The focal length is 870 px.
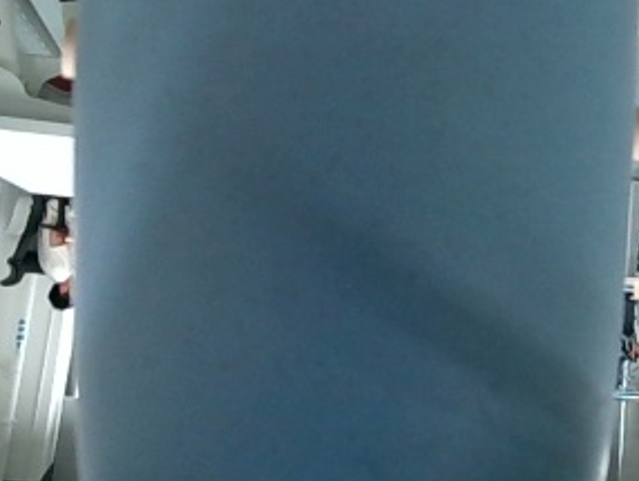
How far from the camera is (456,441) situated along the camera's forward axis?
0.09m

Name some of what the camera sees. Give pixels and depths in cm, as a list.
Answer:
- cup (356, 244): 8.1 cm

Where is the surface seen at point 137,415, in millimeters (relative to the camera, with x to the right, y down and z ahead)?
(-18, 17, 92)

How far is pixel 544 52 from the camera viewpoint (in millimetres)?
82

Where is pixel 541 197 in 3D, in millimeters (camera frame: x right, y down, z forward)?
(22, -4, 85)

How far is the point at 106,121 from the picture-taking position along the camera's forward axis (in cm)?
9.0

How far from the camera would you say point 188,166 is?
84mm

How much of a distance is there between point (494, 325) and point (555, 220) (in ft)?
0.04

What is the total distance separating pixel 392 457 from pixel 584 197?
0.107 feet

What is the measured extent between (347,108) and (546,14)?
2.2cm

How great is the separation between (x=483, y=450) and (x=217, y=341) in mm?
28

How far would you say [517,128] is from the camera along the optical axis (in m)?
0.08

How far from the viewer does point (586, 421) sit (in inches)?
3.76

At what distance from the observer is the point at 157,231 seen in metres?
0.09

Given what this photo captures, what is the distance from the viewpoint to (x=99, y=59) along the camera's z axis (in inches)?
3.57
